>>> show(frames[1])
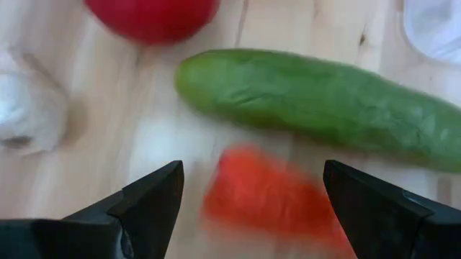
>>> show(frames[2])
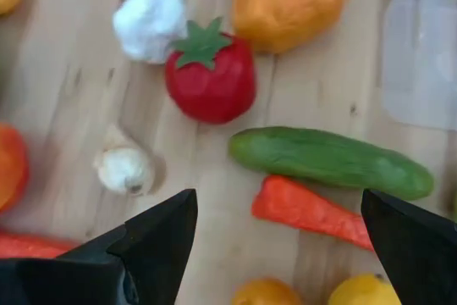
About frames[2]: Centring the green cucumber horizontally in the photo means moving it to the left.
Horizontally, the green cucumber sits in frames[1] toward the right.
